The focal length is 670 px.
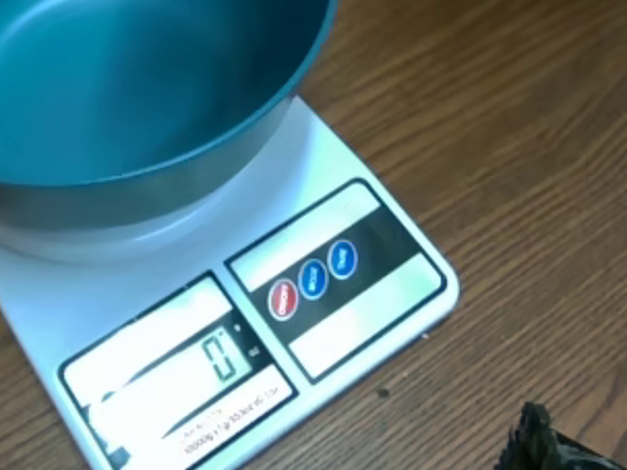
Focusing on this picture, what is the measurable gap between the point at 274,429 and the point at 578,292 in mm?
139

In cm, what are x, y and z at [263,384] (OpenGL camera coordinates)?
(-1.8, -5.3, -24.1)

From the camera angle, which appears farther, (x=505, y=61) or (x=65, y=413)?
(x=505, y=61)

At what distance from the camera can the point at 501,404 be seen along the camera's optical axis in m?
0.27

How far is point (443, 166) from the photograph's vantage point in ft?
1.03

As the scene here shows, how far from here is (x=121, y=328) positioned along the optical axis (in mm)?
238

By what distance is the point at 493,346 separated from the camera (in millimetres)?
277

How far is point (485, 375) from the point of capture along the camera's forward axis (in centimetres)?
27.2

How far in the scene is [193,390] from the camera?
235 millimetres

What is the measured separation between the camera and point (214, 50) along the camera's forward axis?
28.5 centimetres

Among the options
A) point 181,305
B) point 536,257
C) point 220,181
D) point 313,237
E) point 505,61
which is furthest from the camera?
point 505,61

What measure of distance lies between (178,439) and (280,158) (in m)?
0.12

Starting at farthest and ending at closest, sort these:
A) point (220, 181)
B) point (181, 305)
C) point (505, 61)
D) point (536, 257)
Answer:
point (505, 61), point (536, 257), point (181, 305), point (220, 181)

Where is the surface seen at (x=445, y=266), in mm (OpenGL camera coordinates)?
(49, -12, -273)

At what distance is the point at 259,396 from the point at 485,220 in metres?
0.13

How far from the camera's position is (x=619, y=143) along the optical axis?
13.03 inches

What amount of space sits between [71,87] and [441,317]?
0.17 m

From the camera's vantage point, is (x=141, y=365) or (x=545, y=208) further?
(x=545, y=208)

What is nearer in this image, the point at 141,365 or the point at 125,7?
the point at 141,365

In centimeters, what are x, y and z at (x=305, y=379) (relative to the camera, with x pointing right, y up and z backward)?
(-0.4, -5.2, -24.5)

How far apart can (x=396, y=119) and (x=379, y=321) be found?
4.26 inches

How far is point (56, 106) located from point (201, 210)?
83 mm

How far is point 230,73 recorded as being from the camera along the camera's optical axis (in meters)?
0.28
